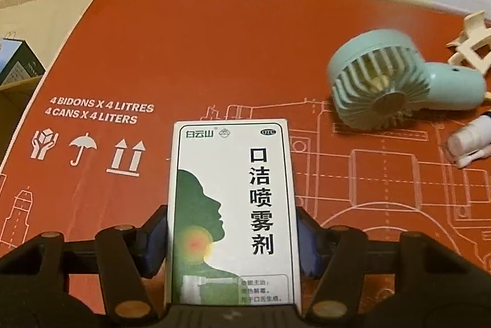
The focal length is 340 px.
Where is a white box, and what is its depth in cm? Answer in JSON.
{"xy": [232, 212], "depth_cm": 13.1}
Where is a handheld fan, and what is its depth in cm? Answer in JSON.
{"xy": [380, 77], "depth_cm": 17.1}
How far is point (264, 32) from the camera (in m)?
0.265
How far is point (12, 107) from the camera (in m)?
0.484
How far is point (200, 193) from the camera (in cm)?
13.6
